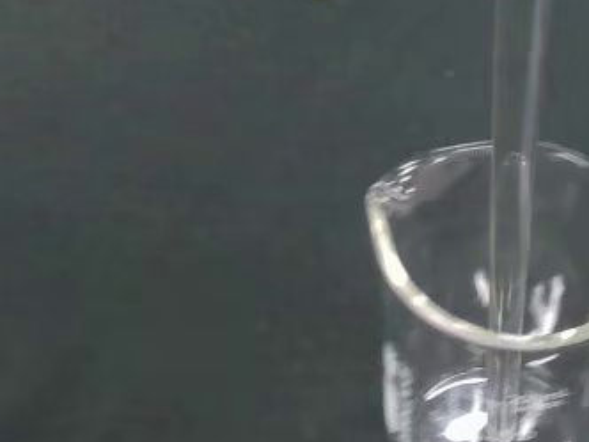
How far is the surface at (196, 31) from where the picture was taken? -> 48.5 centimeters.
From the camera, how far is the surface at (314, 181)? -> 41.6 centimeters.
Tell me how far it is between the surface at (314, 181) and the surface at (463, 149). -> 13.6 centimeters.
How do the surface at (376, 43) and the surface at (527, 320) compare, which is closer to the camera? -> The surface at (527, 320).
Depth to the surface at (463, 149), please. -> 28.6 centimeters.
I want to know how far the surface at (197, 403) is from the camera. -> 35.1 centimeters.
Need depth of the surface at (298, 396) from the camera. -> 35.0 centimeters.
